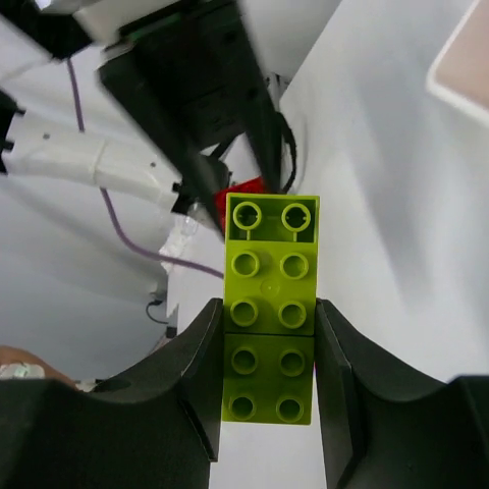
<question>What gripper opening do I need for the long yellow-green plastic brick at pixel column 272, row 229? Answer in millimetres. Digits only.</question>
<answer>30</answer>
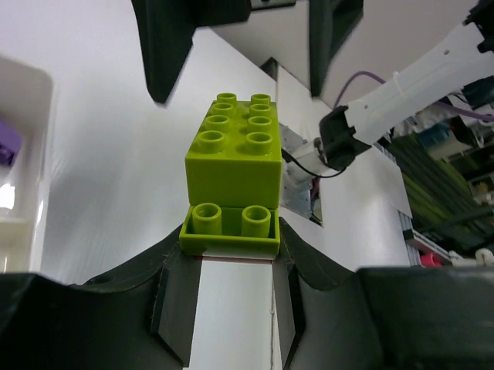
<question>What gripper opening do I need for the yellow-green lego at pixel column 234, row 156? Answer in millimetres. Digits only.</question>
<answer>31</answer>
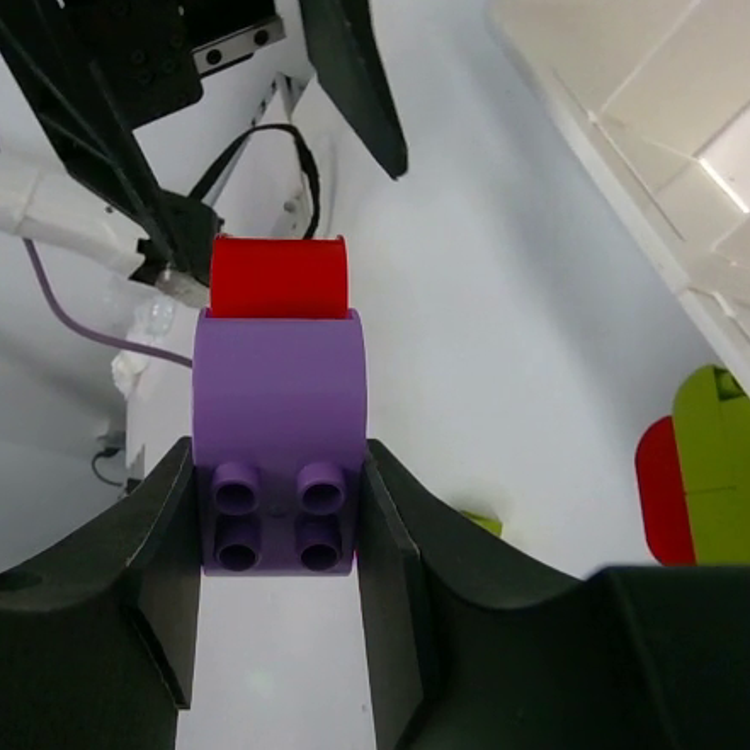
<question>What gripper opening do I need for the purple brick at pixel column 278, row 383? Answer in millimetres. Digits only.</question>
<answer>31</answer>
